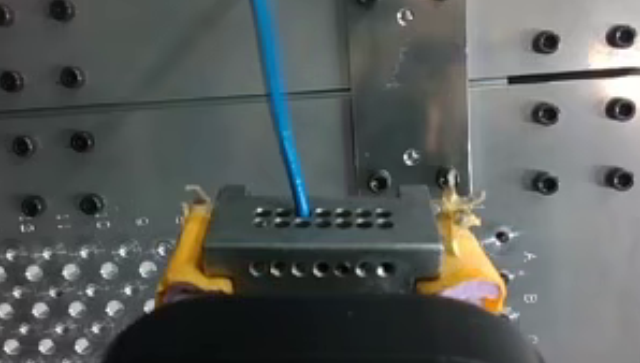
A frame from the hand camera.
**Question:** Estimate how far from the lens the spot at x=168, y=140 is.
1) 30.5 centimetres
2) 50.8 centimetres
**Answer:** 1

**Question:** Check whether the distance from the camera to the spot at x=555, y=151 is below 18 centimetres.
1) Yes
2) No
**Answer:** 2

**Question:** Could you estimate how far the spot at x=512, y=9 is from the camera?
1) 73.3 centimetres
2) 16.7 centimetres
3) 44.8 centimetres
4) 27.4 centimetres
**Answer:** 4

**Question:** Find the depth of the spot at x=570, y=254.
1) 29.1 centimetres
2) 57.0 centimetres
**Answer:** 1

